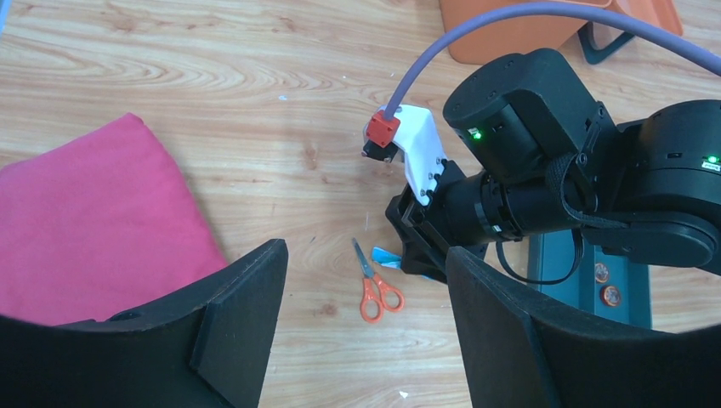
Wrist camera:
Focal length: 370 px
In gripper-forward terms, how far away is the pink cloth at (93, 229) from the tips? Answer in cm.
9 cm
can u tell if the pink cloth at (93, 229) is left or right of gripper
left
